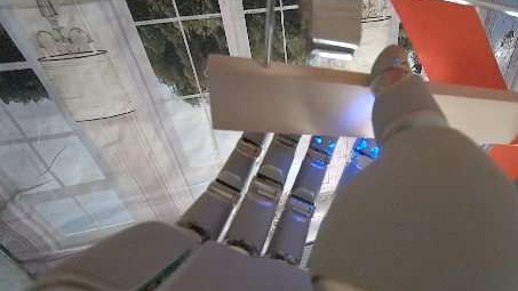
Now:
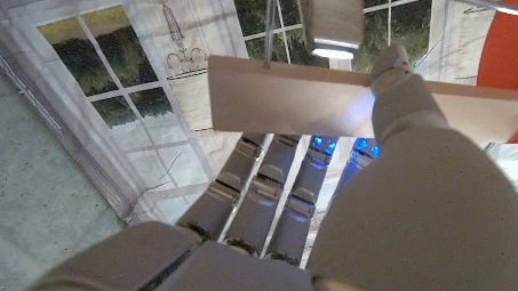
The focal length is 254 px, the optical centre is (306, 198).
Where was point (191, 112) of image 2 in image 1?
[75, 99]
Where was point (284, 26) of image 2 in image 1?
[179, 16]
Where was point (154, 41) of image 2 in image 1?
[16, 14]
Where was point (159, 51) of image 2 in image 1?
[24, 27]
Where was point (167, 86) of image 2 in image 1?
[39, 67]
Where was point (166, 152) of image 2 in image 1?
[44, 145]
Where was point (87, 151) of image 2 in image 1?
out of view
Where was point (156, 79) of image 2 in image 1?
[22, 59]
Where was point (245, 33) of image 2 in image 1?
[136, 18]
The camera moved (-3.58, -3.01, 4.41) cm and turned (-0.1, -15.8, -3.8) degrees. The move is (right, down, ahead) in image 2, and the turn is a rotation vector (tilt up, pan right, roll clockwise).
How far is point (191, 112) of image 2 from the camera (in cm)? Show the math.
Same point in image 1: (75, 99)
Lens distortion: small, but non-square pixels can throw off triangulation
Depth by eye ~ 55.2 cm
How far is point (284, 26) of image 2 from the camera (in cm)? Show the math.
Same point in image 1: (179, 16)
Lens distortion: small, but non-square pixels can throw off triangulation
Depth by eye ~ 46.2 cm
